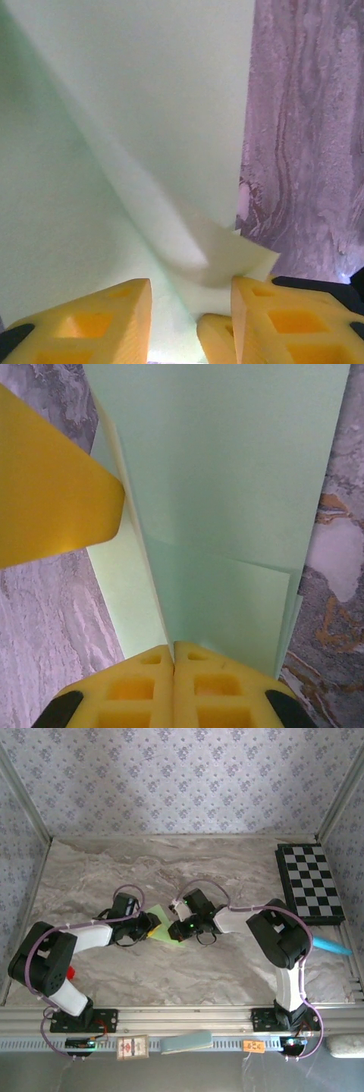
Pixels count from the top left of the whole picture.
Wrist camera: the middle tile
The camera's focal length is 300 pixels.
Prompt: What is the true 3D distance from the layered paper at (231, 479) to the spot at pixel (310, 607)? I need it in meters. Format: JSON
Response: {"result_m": 0.05}

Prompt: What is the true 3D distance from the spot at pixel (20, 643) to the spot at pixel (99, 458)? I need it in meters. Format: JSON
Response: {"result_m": 0.11}

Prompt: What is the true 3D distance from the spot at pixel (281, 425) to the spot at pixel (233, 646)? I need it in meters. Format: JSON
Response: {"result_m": 0.07}

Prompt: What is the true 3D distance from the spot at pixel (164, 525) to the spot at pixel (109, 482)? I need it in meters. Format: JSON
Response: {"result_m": 0.04}

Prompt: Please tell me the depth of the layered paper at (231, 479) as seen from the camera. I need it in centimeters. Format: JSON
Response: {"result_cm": 10}

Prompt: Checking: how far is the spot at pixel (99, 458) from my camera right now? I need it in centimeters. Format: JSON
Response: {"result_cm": 13}

